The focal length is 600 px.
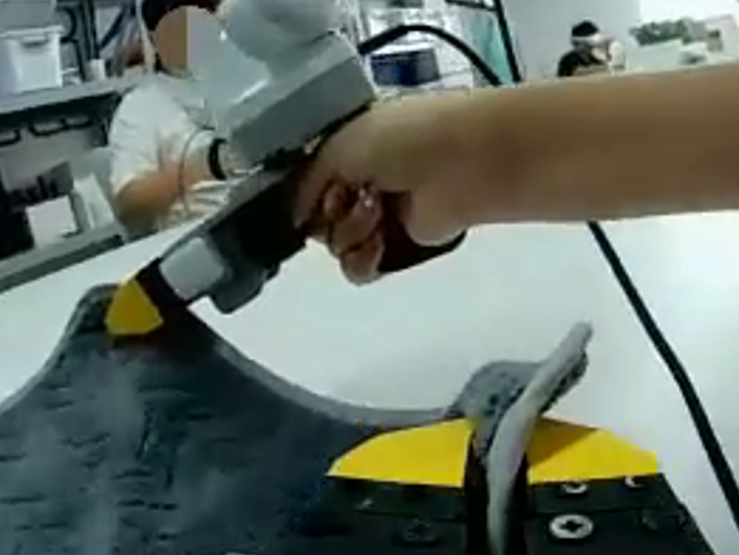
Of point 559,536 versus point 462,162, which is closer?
point 559,536

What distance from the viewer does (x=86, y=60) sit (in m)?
2.698

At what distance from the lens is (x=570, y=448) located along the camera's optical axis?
9.7 centimetres

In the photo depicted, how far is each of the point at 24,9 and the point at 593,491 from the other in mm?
2495

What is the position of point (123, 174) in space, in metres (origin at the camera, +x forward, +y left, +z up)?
(1.372, 0.611, 0.223)

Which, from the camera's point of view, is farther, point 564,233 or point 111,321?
point 564,233

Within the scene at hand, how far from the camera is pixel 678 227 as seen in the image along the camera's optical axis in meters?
0.449

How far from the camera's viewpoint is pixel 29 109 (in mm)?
2152

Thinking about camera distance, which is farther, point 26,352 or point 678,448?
point 26,352

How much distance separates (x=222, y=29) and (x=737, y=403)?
10.70 inches

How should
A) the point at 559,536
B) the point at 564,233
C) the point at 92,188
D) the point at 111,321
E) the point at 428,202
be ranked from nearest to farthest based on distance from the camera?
the point at 559,536 → the point at 428,202 → the point at 111,321 → the point at 564,233 → the point at 92,188

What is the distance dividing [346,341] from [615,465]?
339 millimetres

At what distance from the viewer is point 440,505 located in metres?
0.086

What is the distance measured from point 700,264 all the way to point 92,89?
2.385m

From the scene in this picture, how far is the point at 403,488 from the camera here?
0.091 meters

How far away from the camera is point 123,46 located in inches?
107.90

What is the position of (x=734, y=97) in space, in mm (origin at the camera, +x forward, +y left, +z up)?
(168, -123, 57)

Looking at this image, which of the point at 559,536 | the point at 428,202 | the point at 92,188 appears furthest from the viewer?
the point at 92,188

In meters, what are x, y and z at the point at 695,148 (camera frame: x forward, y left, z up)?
(0.177, -0.109, 0.041)

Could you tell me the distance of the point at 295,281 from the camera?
61.1 centimetres

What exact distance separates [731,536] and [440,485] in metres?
0.130

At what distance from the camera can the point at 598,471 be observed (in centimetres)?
8.9

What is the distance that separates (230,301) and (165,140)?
1.270m
